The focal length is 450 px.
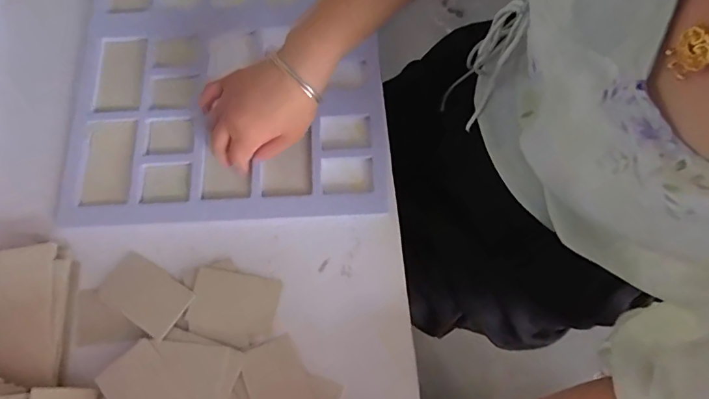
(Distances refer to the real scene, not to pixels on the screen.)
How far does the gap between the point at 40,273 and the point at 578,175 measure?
497 millimetres

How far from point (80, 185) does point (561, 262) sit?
0.52 m

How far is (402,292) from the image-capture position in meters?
0.46

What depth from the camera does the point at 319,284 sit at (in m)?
0.46

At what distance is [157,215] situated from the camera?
477mm

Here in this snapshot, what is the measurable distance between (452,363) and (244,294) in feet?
2.92

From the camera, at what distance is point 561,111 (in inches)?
12.60

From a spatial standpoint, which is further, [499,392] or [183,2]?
[499,392]

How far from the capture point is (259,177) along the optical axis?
1.583 ft

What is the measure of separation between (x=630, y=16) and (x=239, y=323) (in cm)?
39.6

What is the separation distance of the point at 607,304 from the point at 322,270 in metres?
0.30

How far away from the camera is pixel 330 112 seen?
0.50 metres

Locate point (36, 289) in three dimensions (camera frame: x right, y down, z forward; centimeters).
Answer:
(-31.5, 8.9, 44.9)

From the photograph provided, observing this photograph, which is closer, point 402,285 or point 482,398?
point 402,285

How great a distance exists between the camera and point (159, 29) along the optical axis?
1.790 ft

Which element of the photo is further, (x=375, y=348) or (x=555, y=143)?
(x=375, y=348)

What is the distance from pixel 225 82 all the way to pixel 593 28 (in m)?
0.30

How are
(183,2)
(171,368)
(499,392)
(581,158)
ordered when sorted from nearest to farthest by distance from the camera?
(581,158) < (171,368) < (183,2) < (499,392)

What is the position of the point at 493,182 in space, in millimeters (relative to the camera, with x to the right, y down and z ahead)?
(160, -20, 521)

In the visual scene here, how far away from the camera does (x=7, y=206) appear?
49.8 centimetres

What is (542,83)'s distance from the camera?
0.35 m

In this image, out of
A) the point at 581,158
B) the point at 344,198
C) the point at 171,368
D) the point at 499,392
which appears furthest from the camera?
the point at 499,392

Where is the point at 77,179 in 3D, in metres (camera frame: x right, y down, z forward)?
(-0.298, -0.022, 0.488)
